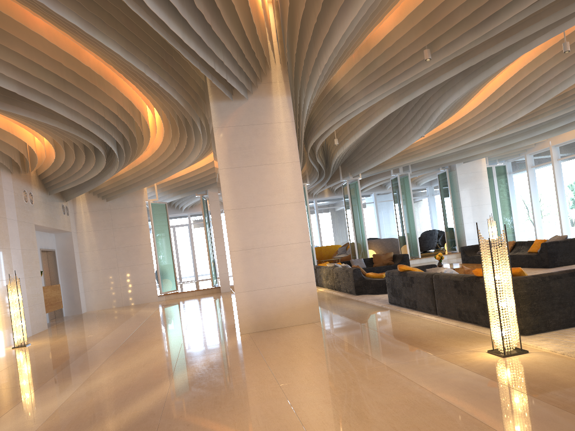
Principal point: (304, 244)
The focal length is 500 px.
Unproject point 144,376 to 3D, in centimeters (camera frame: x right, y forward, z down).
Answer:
(-177, 547, 145)

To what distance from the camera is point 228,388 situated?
14.7 feet

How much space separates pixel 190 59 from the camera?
19.2 feet

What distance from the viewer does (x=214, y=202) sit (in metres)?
16.9

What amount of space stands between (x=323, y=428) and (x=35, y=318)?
1046 centimetres

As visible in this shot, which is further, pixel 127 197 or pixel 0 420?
pixel 127 197

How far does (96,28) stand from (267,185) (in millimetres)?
3280

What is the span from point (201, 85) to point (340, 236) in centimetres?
1837

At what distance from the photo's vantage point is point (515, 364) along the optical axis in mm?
4081

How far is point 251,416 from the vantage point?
3.64m

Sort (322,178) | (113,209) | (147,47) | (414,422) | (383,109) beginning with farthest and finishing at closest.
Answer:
(322,178) → (113,209) → (383,109) → (147,47) → (414,422)

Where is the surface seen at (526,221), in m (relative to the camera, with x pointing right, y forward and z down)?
(8.57, 19.25, -0.86)

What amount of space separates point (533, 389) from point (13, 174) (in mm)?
11636

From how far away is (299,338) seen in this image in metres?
6.54

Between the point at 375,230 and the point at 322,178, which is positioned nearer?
the point at 322,178

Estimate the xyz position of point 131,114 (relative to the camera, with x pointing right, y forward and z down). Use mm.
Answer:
(-3016, 8678, -2258)

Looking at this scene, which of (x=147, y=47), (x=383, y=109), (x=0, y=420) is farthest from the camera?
(x=383, y=109)

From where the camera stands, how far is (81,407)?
178 inches

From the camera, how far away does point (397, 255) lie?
14.9 metres

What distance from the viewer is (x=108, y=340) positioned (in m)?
8.74

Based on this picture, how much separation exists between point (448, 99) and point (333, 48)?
13.8 ft

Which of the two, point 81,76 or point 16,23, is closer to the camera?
point 16,23

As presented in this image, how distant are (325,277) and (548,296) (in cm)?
813
